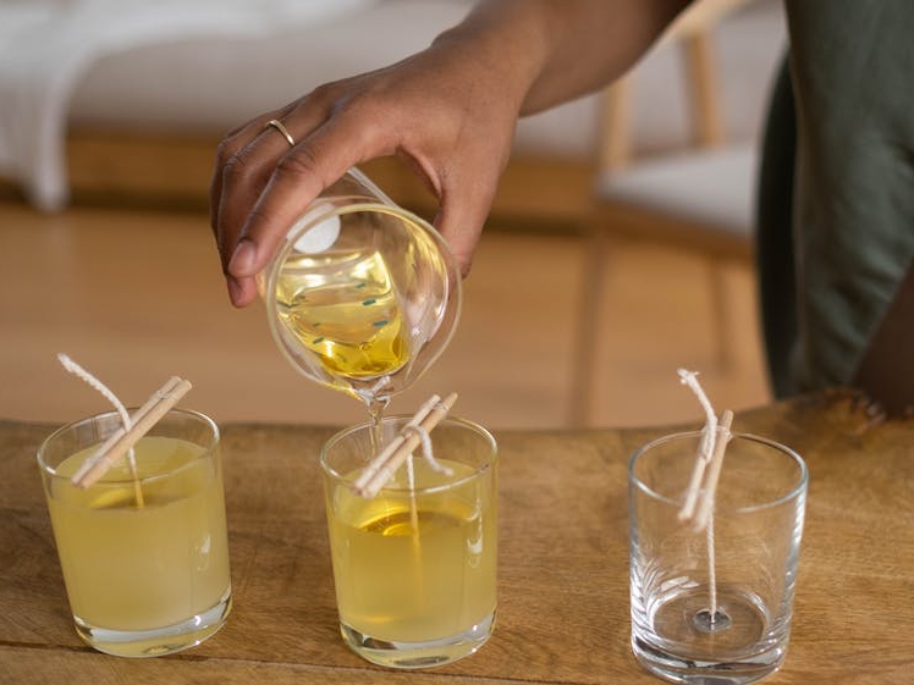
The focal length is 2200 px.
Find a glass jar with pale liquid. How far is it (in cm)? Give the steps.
Pixel: (361, 292)
Edge pixels: (346, 175), (379, 401)
Size in the image = √((379 − 346)² + (401 − 175)²) = 228 px
Physical size ≈ 10.3 cm
Depth = focal length × physical size / size in the image = 2200 × 10.3 / 228 = 99.4 cm
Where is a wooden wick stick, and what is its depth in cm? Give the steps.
Pixel: (712, 471)
Edge pixels: (699, 526), (727, 409)
Size in the image = √((727 − 699)² + (526 − 409)²) = 120 px
Physical size ≈ 5.1 cm
Depth = focal length × physical size / size in the image = 2200 × 5.1 / 120 = 93.5 cm
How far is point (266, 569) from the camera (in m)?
1.03
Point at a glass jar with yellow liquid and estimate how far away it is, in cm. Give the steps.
Pixel: (416, 546)
Edge pixels: (403, 416), (416, 666)
Size in the image = √((416 − 403)² + (666 − 416)²) = 250 px
Physical size ≈ 10.7 cm
Depth = focal length × physical size / size in the image = 2200 × 10.7 / 250 = 94.2 cm
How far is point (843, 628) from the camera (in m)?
0.98
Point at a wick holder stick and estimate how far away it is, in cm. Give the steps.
Pixel: (131, 431)
Edge pixels: (75, 486), (186, 380)
Size in the image = √((186 − 75)² + (486 − 380)²) = 153 px
Physical size ≈ 6.5 cm
Depth = focal length × physical size / size in the image = 2200 × 6.5 / 153 = 93.5 cm
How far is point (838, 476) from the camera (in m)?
1.10
